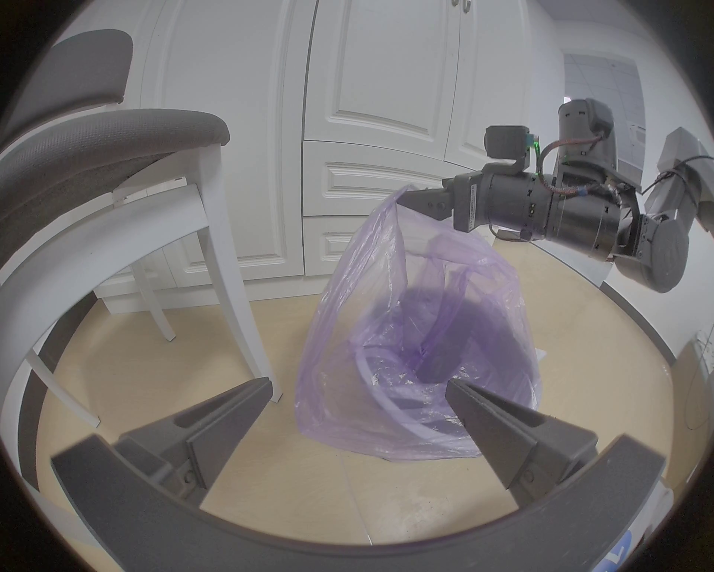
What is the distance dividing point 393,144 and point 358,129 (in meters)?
0.100

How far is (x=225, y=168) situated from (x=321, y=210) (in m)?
0.254

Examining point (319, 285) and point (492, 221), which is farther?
point (319, 285)

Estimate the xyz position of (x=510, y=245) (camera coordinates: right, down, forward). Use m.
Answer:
(1.396, -0.375, 1.449)

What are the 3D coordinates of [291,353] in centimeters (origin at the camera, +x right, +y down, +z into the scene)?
(-15.8, 16.1, 43.7)

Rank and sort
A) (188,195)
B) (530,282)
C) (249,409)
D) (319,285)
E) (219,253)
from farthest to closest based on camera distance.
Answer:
(530,282) > (319,285) > (219,253) > (188,195) > (249,409)

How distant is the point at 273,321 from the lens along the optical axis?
517 mm

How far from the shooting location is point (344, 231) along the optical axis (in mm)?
526

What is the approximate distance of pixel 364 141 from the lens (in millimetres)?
399

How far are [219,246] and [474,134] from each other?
0.722 m

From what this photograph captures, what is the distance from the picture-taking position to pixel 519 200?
12.1 centimetres

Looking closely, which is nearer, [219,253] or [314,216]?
[219,253]

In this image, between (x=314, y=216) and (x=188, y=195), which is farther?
(x=314, y=216)

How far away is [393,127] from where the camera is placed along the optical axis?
1.292ft

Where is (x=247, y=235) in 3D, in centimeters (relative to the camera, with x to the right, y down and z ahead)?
(-28.2, -13.3, 44.8)

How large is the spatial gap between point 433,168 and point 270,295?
0.621 m

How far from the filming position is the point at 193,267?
1.441 ft

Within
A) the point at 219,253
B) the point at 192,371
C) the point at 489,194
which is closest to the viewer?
the point at 489,194

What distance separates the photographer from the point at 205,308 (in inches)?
20.24

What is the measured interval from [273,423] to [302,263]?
408 mm

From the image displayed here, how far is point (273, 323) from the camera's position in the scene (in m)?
0.510

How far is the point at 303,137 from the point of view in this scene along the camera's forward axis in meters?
0.357

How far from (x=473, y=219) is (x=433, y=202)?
0.130 feet
